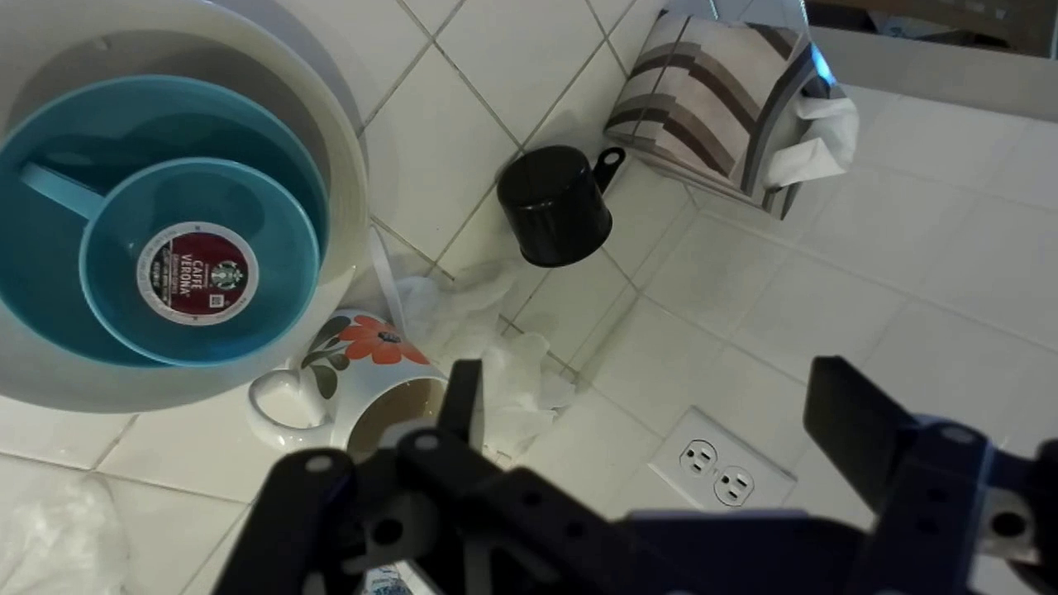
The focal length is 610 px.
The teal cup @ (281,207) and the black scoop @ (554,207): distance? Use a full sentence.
The real-world distance between the teal cup and the black scoop is approximately 7.3 inches.
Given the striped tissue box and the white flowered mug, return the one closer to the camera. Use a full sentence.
In the depth comparison of the striped tissue box and the white flowered mug, the closer one is the white flowered mug.
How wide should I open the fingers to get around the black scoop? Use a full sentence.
Width-wise, the black scoop comes in at 3.2 inches.
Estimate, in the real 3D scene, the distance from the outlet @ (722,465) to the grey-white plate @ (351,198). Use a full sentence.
The distance from the outlet to the grey-white plate is 15.1 inches.
